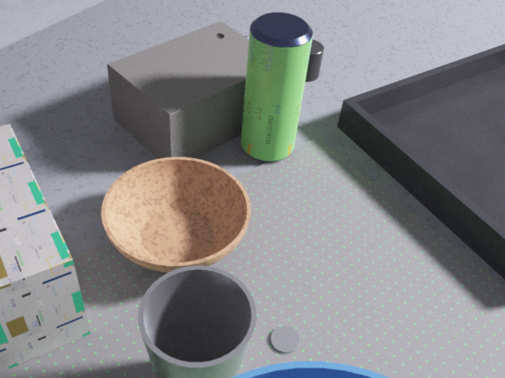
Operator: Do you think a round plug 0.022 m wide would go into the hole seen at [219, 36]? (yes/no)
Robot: no
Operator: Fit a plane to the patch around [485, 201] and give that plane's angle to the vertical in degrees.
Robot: 90 degrees
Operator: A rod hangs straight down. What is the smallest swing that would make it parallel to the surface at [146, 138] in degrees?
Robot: 0 degrees
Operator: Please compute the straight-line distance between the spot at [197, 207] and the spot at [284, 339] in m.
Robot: 0.142 m
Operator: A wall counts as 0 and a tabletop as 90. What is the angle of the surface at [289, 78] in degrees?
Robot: 0 degrees
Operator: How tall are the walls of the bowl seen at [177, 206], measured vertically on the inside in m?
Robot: 0.034 m
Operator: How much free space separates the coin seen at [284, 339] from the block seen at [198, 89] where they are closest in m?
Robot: 0.190 m
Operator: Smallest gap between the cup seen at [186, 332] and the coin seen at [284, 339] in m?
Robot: 0.038 m
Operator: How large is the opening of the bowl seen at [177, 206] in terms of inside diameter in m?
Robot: 0.111 m
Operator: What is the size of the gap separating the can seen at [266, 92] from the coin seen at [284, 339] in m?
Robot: 0.179 m
